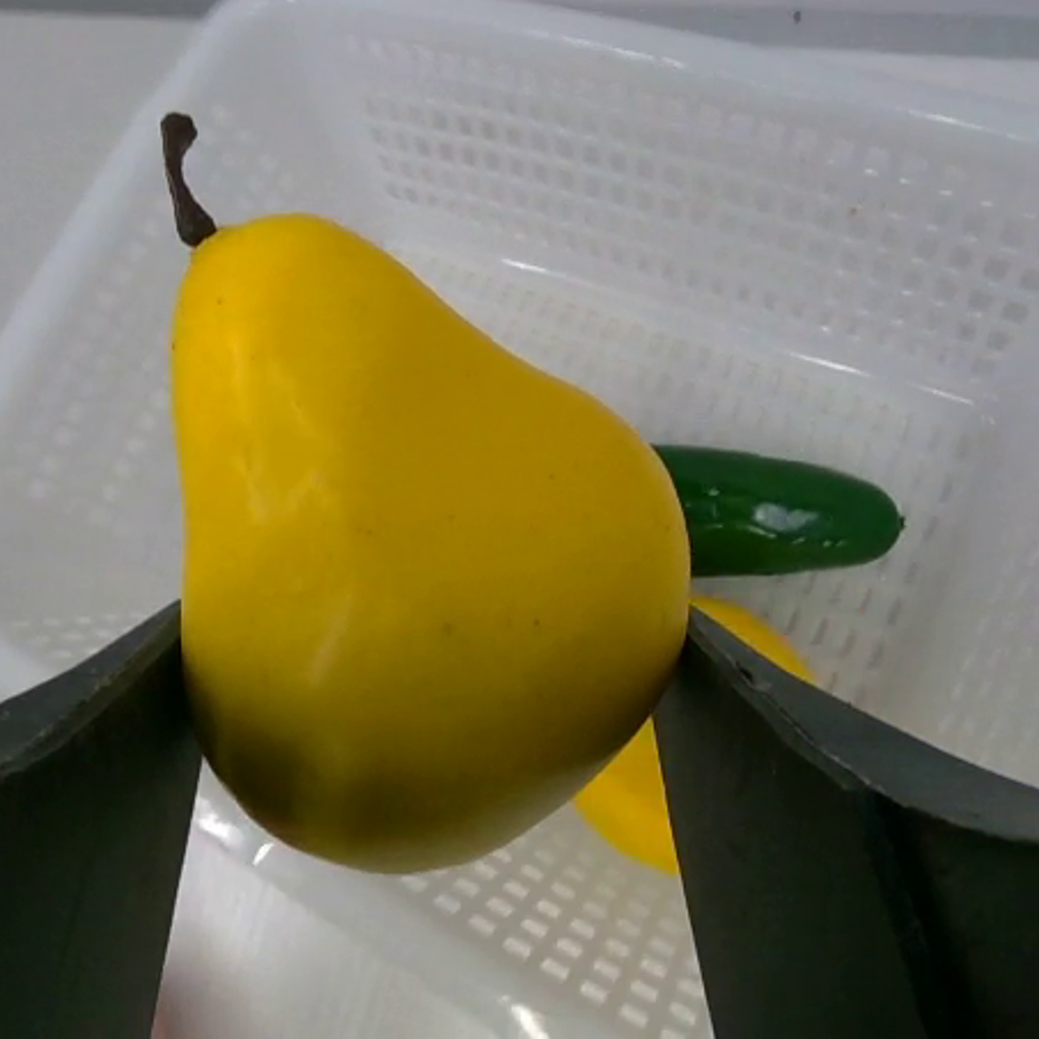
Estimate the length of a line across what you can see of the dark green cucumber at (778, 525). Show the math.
True span: about 3.6 cm
Endpoints: (778, 459), (778, 572)
Span in pixels = 572 - 459 = 113 px
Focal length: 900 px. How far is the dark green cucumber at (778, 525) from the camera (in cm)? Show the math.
Distance from the camera = focal length * true span / span in pixels = 900 * 3.6 / 113 = 28.7 cm
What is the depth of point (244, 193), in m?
0.351
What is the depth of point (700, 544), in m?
0.287
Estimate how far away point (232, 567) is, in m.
0.102
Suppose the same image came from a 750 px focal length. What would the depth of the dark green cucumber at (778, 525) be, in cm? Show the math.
Distance from the camera = focal length * true span / span in pixels = 750 * 3.6 / 113 = 23.9 cm
